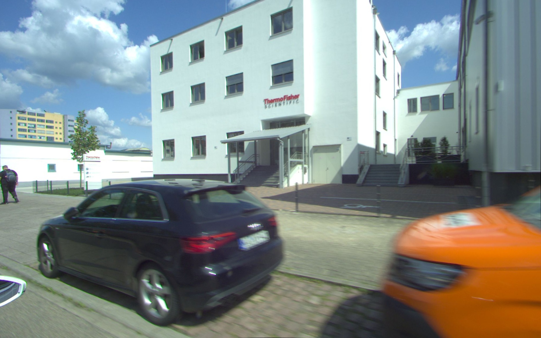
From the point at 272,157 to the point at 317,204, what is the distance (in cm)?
1274

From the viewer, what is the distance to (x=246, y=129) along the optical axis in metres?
21.9

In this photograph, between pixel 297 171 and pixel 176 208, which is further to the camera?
pixel 297 171

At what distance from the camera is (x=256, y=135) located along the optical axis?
18.4 metres

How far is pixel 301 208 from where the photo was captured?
9.44m

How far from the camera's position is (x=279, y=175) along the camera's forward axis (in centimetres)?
1653

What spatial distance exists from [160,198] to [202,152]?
22.8 m

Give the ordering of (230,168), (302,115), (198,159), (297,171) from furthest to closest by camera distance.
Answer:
(198,159), (230,168), (302,115), (297,171)

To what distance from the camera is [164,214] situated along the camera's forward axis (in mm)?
2895

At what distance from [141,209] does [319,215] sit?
5.65 m

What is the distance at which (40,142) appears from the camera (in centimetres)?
2857

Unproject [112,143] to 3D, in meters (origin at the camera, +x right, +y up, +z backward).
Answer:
(-19.81, 3.65, -34.58)

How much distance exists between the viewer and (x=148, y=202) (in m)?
3.53

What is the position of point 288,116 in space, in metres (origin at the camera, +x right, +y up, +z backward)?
(1.30, 3.99, -19.78)

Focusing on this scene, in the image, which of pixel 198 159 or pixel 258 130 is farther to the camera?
pixel 198 159

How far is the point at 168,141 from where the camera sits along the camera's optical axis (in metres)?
27.5

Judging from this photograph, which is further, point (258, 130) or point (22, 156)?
point (22, 156)

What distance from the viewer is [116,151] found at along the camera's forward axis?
3478 centimetres

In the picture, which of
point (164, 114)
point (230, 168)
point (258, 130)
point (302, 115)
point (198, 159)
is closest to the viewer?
point (302, 115)

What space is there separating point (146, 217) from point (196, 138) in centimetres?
2270

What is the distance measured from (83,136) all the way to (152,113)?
9413 millimetres

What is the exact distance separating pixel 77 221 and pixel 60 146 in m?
33.5

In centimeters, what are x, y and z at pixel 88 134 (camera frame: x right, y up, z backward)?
(-1286, 269, -1951)
